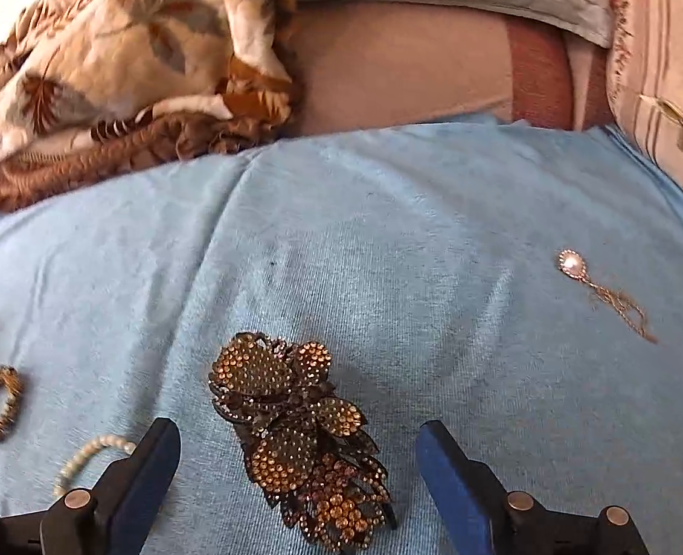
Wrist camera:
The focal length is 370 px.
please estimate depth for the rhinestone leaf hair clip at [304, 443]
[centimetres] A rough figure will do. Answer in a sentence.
The estimated depth of the rhinestone leaf hair clip at [304, 443] from the camera is 11 centimetres.

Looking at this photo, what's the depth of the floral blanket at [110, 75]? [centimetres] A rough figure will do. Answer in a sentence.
Relative to the camera, the floral blanket at [110, 75] sits at a depth of 30 centimetres.

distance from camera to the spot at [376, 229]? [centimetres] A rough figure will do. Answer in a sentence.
Looking through the camera, the spot at [376, 229] is about 24 centimetres away.

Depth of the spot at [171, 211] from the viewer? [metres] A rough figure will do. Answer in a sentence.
Along the camera's viewing axis, the spot at [171, 211] is 0.29 metres out.

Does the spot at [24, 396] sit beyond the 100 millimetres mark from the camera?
Yes

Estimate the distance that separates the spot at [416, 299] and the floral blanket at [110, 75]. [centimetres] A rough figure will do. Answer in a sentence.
The distance separating the spot at [416, 299] and the floral blanket at [110, 75] is roughly 38 centimetres.

